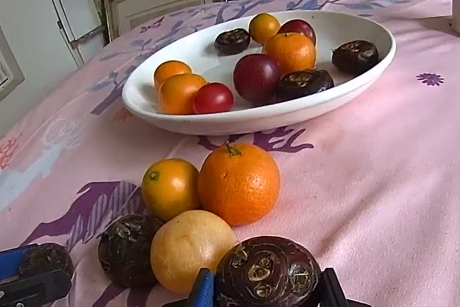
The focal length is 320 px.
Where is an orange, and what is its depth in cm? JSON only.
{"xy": [239, 181], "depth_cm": 15.6}
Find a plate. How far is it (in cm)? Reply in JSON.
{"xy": [336, 29], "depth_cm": 31.5}
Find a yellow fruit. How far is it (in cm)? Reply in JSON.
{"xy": [193, 242], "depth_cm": 13.1}
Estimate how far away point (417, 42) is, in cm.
30.7
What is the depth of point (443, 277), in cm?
13.0
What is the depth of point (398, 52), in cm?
29.3
